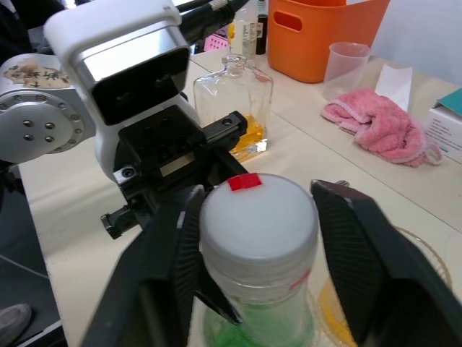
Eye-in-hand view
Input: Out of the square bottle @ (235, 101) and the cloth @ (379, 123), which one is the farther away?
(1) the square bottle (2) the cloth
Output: (2) the cloth
